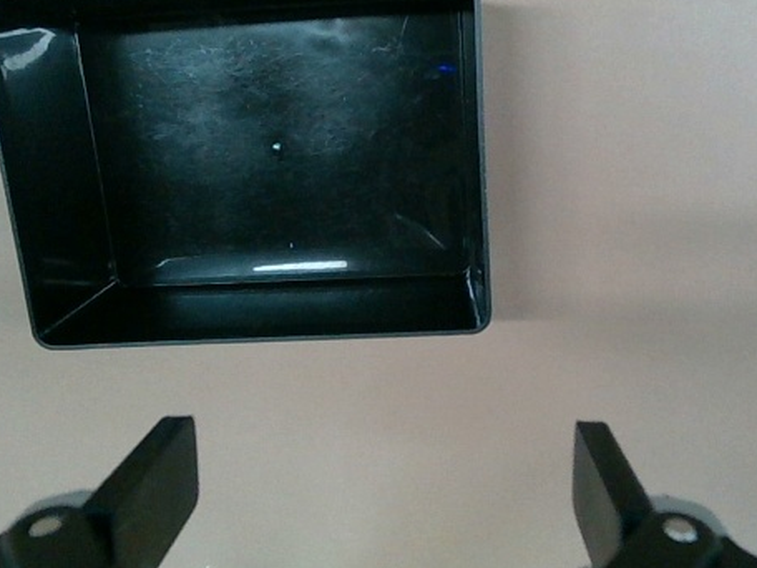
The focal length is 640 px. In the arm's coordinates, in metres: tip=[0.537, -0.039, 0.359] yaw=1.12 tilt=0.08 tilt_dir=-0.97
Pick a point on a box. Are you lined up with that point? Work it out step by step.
Box: at (243, 158)
Spot straight below the gripper: (434, 195)
Error right in the image: about -0.154 m
Error up in the image: about 0.030 m
Image right, in the arm's axes = (cos(yaw), sin(yaw)) = (cos(1.12), sin(1.12)) = (0.436, 0.900)
Image up, in the arm's axes = (-sin(yaw), cos(yaw)) = (-0.900, 0.436)
Move = error right * image right + error up * image up = -0.154 * (0.436, 0.900) + 0.030 * (-0.900, 0.436) = (-0.094, -0.126) m
Target = tip + move = (0.537, -0.039) + (-0.094, -0.126) = (0.443, -0.165) m
Length of the move = sqrt((-0.094)^2 + (-0.126)^2) = 0.157 m
Lined up (within 0.02 m)? 0.157 >= 0.02, so no
